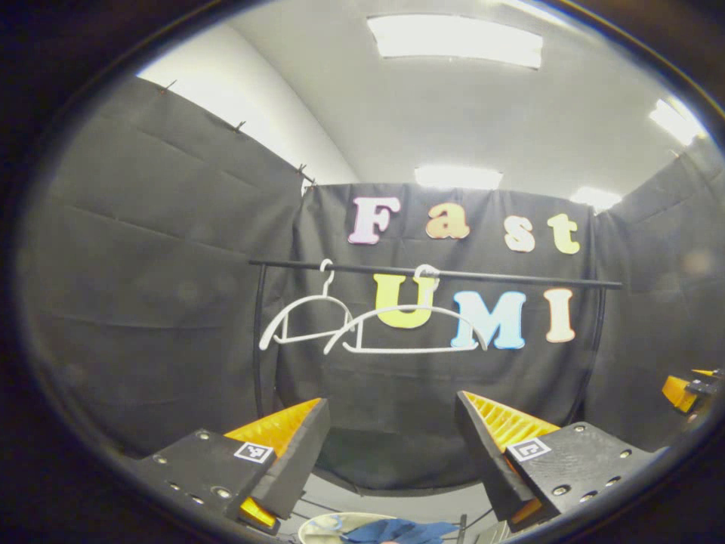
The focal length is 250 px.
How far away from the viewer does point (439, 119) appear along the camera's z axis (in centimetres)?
208.1

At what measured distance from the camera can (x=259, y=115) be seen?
139.6 centimetres

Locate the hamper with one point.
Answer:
(319, 527)

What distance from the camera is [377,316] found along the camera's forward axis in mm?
1216

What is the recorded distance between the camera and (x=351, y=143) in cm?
286.1

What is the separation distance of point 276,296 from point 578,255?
1.728 m

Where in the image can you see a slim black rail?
(438,273)

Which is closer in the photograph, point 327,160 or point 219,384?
point 219,384

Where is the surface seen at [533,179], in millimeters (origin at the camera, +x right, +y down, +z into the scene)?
(2483, -1598, 2644)

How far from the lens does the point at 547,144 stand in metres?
1.808

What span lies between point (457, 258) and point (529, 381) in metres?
0.824

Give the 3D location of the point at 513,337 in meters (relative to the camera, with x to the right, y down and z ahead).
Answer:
(0.706, 0.355, 0.937)

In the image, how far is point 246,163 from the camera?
1.119 meters

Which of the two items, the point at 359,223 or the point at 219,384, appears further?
the point at 359,223

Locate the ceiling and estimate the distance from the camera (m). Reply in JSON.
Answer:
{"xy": [496, 113], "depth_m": 1.695}

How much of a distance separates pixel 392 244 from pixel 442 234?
0.285 metres

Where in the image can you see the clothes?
(398, 531)

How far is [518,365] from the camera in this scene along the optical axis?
884 millimetres

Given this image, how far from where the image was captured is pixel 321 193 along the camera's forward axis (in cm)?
154.5

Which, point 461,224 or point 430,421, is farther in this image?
point 461,224

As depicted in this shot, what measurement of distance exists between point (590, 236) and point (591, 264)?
8.05 inches
